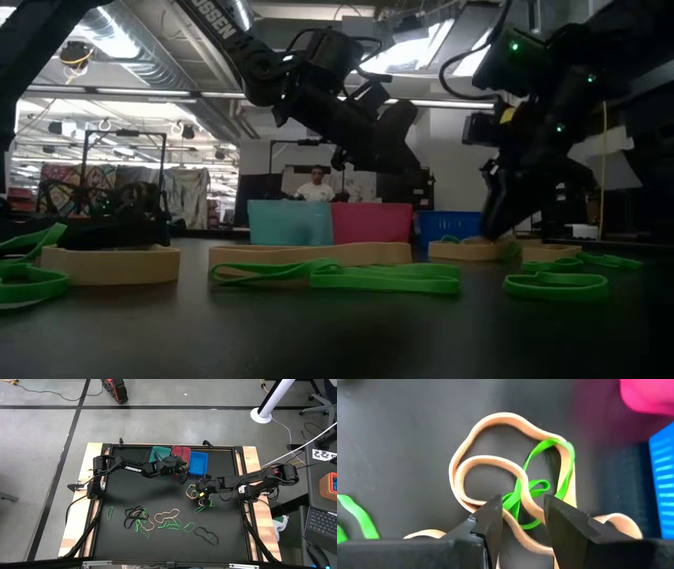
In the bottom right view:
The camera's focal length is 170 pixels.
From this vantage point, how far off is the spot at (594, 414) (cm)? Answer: About 15.3 cm
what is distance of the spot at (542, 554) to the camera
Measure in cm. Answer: About 12.7 cm
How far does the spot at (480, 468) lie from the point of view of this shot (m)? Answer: About 0.133 m
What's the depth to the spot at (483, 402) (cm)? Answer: About 14.3 cm
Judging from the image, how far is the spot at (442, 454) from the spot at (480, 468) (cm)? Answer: About 3.0 cm
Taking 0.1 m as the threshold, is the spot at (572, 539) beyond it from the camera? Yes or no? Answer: No
